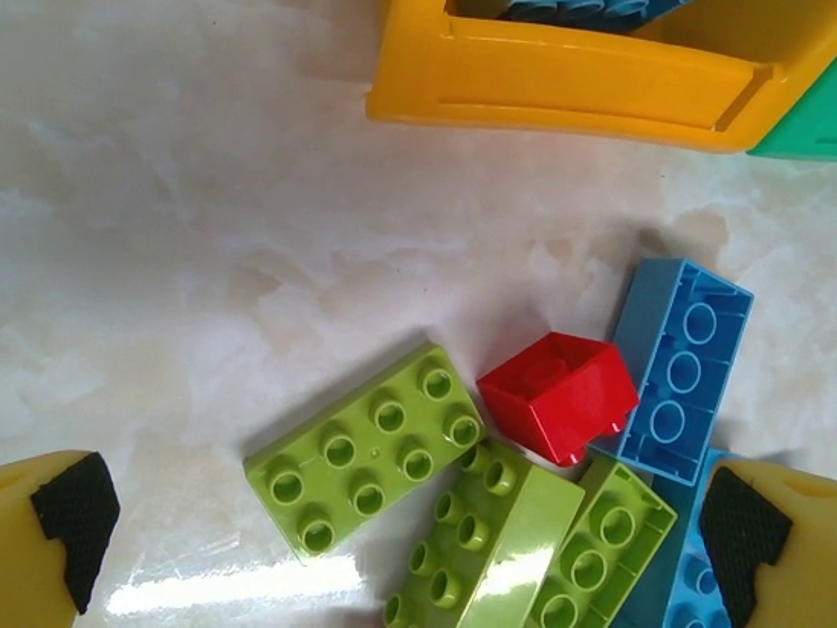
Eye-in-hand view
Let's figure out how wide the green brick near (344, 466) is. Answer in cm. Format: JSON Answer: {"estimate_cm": 3.2}
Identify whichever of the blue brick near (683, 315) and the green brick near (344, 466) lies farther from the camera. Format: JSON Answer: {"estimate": "blue brick"}
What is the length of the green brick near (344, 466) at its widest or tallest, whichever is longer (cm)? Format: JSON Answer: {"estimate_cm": 6.2}
